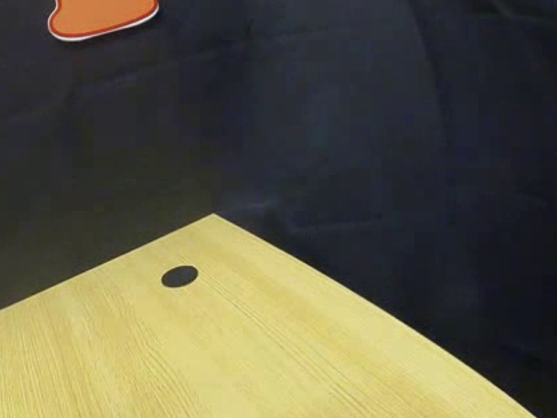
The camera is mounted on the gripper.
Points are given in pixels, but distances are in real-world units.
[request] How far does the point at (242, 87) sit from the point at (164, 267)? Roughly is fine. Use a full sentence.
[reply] The straight-line distance between the point at (164, 267) and the point at (242, 87) is 349 millimetres.
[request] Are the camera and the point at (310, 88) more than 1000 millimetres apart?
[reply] No
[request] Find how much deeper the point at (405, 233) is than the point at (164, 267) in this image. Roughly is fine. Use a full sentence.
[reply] Depth-wise, the point at (405, 233) exceeds the point at (164, 267) by 132 millimetres.
